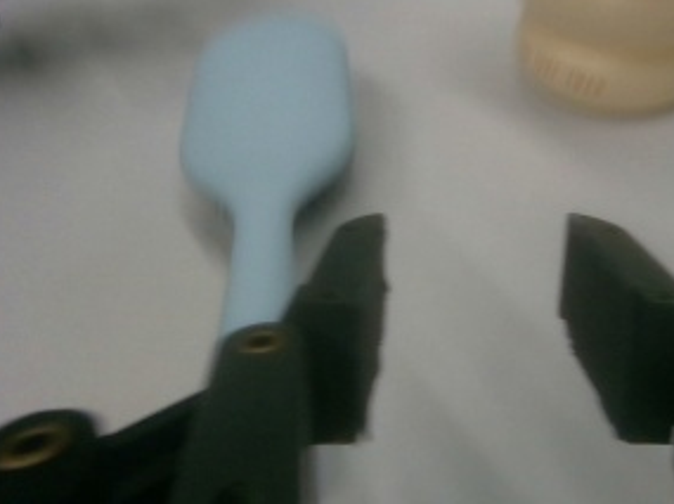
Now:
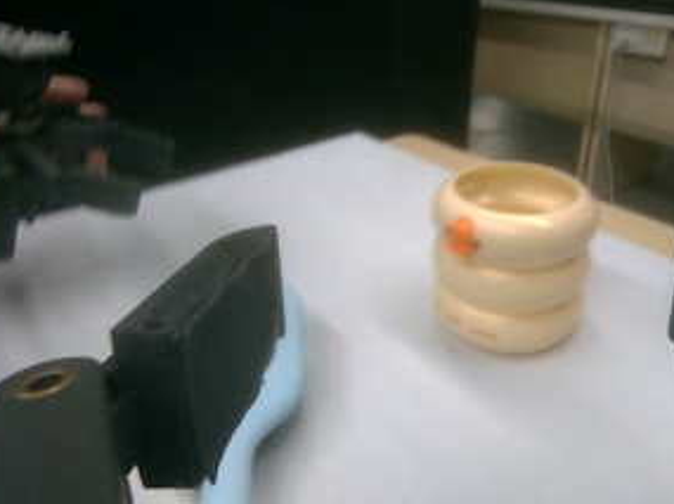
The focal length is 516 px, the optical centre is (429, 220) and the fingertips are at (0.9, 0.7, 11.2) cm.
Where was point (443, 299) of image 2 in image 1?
[531, 41]
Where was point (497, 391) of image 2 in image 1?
[597, 160]
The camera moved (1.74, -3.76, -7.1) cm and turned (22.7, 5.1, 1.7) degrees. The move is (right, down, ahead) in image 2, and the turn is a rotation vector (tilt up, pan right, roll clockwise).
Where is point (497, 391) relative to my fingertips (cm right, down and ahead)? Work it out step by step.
Match in image 1: (597, 160)
Lens distortion: small
With the camera's turn undone = (597, 160) rotated by (-22.7, -5.1, -1.7) degrees = (553, 363)
Shift in x = 553 − 497 = 56 px
Pixels from centre = 553 − 429 = 124 px
Depth = (focal length × move right − pixels from centre × move ahead) / shift = (516 × 1.74 − 124 × (-7.1)) / 56 = (897.84 − (-880.4)) / 56 = 1778.24 / 56 = 31.8 cm
Right of the camera = (x − centre x) × depth / focal length = (497 − 429) × 31.8 / 516 = 4.2 cm
Down from the camera = (y − centre y) × depth / focal length = (391 − 220) × 31.8 / 516 = 10.5 cm
Offset = (right, down, depth) − fingertips = (4.2, 10.5, 31.8) − (0.9, 0.7, 11.2) = (3.3, 9.8, 20.6) cm
Between the fingers? no
